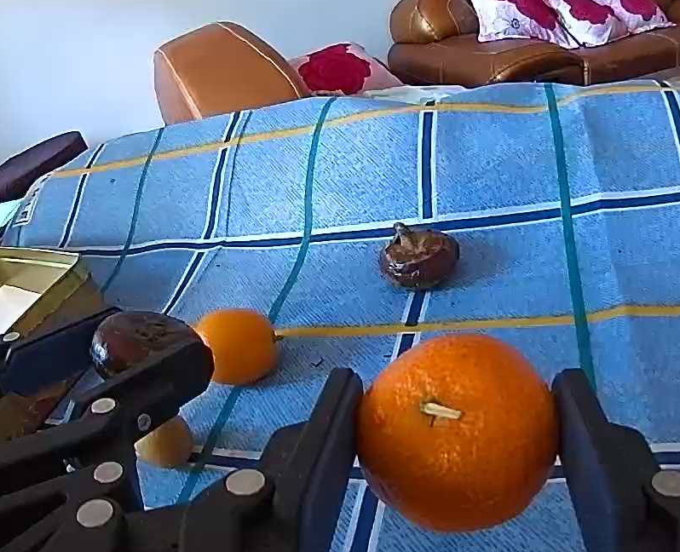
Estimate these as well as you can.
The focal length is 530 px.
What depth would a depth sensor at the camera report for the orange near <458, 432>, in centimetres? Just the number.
9.4
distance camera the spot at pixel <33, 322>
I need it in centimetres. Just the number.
25.2
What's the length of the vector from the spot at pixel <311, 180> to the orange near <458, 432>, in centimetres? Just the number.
25.7
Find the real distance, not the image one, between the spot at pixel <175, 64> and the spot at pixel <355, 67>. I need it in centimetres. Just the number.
81.4
